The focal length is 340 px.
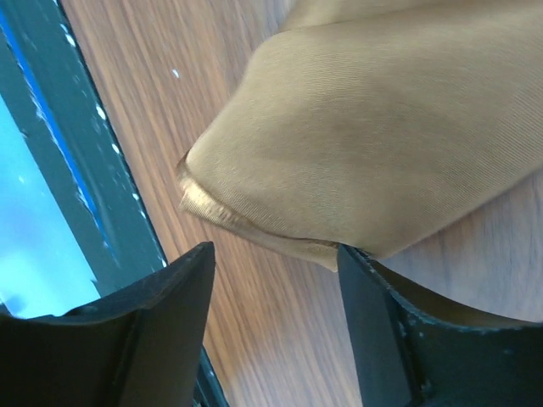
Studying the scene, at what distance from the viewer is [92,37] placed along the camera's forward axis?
18.4 cm

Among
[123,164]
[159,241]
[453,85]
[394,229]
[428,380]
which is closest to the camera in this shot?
[428,380]

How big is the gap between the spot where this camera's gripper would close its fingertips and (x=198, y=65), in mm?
93

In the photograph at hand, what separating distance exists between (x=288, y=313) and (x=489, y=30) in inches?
6.61

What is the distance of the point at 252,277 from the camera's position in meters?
0.206

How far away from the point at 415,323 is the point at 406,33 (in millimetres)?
82

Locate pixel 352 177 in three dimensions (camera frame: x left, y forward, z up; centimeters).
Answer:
(-2.6, 11.7, 1.1)

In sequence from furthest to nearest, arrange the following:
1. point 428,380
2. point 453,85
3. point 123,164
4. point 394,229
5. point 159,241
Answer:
1. point 159,241
2. point 123,164
3. point 394,229
4. point 453,85
5. point 428,380

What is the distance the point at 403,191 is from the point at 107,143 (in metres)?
0.191

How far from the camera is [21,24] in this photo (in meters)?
0.205

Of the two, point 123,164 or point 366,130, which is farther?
point 123,164

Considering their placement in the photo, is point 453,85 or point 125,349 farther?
point 453,85

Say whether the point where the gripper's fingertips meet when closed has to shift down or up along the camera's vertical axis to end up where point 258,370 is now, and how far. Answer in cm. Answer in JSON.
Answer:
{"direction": "down", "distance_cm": 10.5}

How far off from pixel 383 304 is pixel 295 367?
16.2 centimetres

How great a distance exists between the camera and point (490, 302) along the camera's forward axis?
13.5cm

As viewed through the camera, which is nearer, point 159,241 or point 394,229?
point 394,229

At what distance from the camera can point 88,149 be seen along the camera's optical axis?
0.757 ft

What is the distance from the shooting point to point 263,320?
22.0 centimetres

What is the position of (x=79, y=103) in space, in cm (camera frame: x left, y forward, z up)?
(12.9, 21.4, 6.8)

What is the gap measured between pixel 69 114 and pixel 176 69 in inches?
4.26

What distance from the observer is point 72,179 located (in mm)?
256

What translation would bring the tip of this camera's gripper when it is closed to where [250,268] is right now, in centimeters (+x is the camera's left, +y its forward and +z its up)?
(1.5, 5.4, -1.8)

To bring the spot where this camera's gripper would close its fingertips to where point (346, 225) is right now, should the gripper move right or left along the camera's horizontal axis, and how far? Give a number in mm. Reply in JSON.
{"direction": "right", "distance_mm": 27}

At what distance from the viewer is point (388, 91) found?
0.102m

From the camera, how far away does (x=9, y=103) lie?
252 mm

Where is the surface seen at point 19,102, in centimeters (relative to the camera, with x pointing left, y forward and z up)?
(19.1, 24.4, 7.9)
